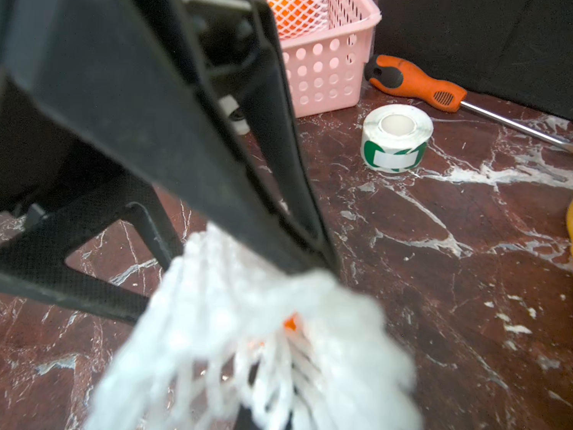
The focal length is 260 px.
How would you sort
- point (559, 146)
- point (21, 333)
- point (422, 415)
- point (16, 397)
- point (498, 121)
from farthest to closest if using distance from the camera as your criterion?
1. point (498, 121)
2. point (559, 146)
3. point (21, 333)
4. point (16, 397)
5. point (422, 415)

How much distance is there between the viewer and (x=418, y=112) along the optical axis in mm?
229

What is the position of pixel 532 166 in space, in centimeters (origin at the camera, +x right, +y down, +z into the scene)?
(19.6, -3.6, 21.8)

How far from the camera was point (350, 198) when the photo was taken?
0.224 m

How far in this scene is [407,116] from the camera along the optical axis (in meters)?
0.229

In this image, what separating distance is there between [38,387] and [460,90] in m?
0.405

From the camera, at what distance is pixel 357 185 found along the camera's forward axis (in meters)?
0.230

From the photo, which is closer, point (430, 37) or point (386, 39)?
point (430, 37)

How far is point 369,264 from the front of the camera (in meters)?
0.191

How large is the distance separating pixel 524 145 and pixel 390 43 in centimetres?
16.4

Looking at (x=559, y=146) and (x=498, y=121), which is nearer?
(x=559, y=146)

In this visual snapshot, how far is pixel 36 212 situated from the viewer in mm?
85

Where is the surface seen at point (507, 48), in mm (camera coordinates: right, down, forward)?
(187, -132, 229)

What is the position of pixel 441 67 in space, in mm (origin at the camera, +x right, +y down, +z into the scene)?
(159, -142, 276)

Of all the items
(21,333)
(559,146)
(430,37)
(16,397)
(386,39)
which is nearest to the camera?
(16,397)

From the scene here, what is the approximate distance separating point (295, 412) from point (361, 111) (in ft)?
0.898

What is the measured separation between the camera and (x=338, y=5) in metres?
0.310

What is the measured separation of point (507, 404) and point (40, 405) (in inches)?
11.13

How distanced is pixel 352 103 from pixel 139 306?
263 mm

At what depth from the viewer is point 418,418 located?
142 mm

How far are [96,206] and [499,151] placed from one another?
291 millimetres

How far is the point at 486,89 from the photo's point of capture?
26.2cm
